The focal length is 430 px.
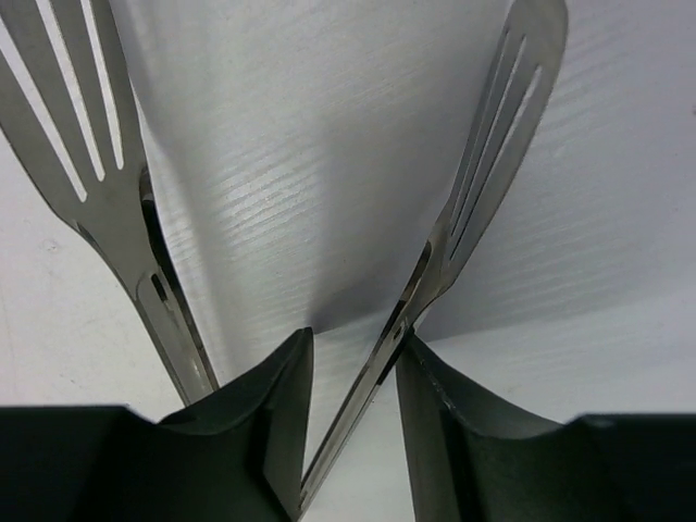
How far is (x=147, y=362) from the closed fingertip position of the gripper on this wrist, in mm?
92

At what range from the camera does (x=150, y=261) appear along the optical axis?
13.8 cm

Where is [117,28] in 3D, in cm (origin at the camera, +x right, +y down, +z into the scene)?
(-5.6, -5.6, 9.9)

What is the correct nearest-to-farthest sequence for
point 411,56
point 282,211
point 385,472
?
point 411,56 < point 282,211 < point 385,472

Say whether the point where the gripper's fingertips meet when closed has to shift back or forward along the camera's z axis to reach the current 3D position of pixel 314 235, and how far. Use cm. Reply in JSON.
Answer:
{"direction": "back", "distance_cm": 2.2}

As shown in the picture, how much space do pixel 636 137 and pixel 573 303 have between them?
0.052 meters

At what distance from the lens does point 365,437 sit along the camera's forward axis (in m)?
0.188

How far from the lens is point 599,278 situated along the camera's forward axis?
124mm

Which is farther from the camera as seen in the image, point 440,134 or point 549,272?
point 549,272

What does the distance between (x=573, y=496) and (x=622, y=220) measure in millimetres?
99

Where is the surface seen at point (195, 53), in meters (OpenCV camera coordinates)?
(-0.038, -0.051, 0.100)

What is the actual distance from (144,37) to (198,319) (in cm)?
9.2

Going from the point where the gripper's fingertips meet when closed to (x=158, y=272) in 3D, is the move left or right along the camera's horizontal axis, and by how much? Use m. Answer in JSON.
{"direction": "left", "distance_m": 0.064}

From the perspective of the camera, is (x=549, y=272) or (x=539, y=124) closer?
(x=539, y=124)

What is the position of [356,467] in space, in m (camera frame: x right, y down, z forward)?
(0.000, 0.096, 0.205)

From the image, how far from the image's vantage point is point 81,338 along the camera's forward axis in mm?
171

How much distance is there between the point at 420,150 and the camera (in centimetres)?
10.8

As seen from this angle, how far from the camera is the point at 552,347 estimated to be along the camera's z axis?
0.468 feet

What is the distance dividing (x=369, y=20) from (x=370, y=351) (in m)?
0.105

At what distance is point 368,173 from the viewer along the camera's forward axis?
113 mm

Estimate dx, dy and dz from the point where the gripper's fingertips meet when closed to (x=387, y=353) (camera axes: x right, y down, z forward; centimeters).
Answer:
(1.2, 1.3, 0.4)

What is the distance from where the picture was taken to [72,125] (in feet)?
0.366

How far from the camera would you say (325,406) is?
0.178 meters

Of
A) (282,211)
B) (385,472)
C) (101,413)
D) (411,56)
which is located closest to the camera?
(101,413)

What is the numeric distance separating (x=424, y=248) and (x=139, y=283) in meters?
0.094

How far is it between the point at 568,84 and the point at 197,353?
5.78 inches

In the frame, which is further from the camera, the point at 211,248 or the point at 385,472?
the point at 385,472
